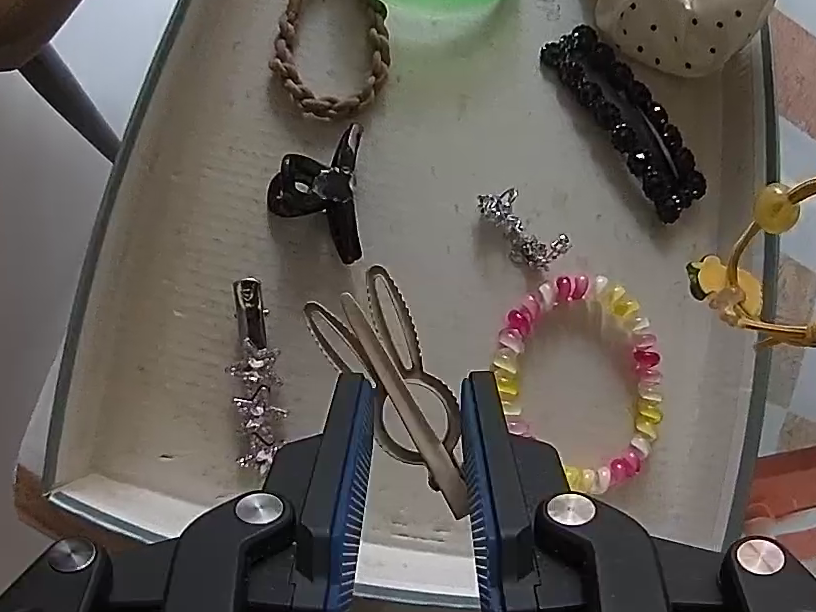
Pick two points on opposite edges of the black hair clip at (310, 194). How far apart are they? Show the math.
Actual size ≈ 2.6 cm
Edges: (268, 194), (353, 194)
Size in the image = 353 - 268 = 85 px
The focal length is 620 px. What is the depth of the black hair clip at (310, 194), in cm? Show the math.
Depth = focal length · actual size / size in the image = 620 · 2.6 / 85 = 19.0 cm
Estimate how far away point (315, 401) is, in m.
0.18
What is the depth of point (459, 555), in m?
0.18
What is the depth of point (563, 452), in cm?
19.3
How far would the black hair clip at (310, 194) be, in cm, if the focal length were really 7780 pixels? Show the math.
Depth = focal length · actual size / size in the image = 7780 · 2.6 / 85 = 238.0 cm
